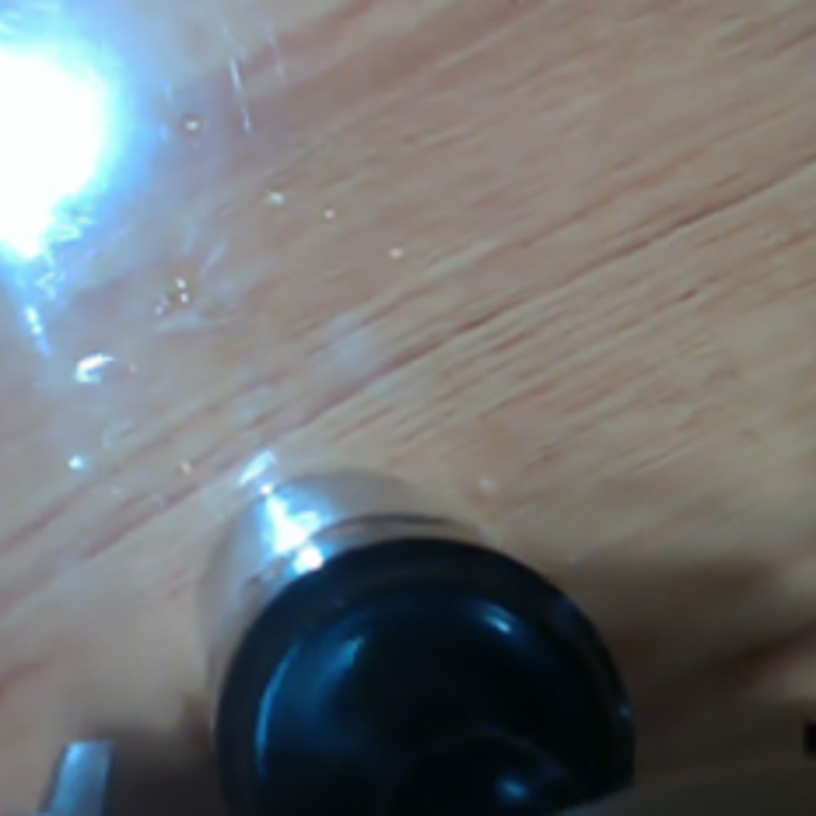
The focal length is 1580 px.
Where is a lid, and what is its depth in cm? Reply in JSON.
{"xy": [425, 705], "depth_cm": 23.2}
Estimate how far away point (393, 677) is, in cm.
23.4
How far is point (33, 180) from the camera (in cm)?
35.1
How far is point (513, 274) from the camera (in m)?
0.353
